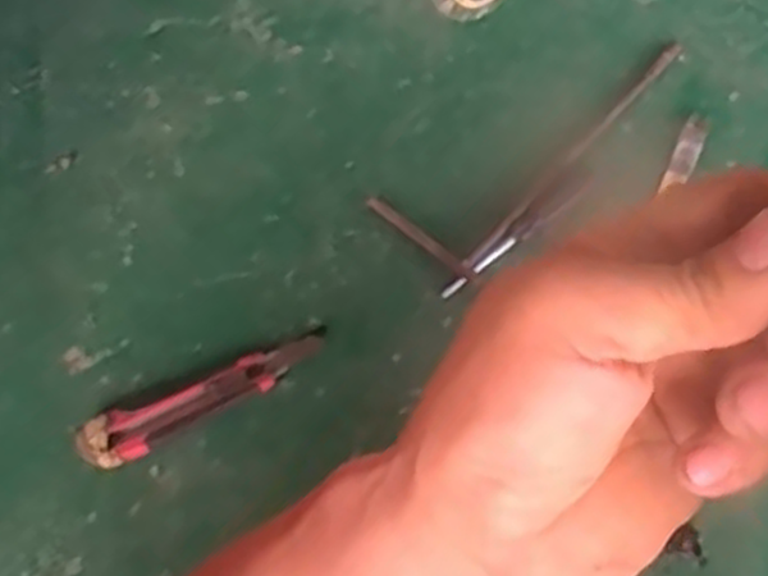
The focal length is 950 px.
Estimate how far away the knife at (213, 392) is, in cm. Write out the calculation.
Opposite edges: (75, 445), (320, 346)
Real size across the line of sight ≈ 19.3 cm
Size in the image = √((320 − 75)² + (445 − 346)²) = 264 px
Depth = focal length × real size ÷ size in the image = 950 × 19.3 ÷ 264 = 69.5 cm
